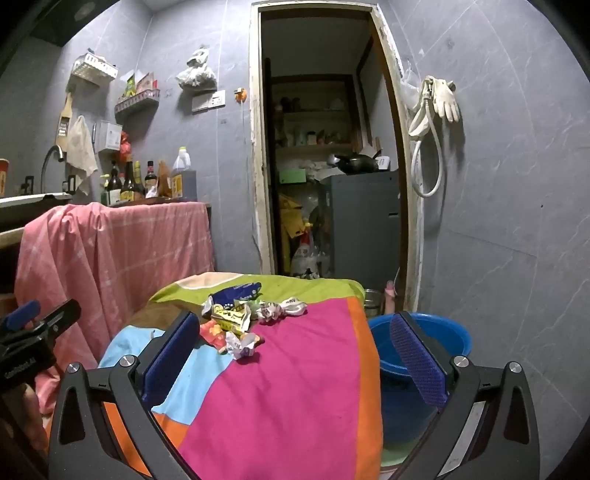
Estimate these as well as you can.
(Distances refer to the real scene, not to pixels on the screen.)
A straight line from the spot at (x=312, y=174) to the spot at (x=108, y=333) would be 2.034 m long.
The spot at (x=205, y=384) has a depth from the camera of 0.224 m.
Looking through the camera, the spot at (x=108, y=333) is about 0.308 m away.
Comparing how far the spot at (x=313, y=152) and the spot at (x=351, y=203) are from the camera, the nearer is the spot at (x=351, y=203).
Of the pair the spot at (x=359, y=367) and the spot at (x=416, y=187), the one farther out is the spot at (x=416, y=187).
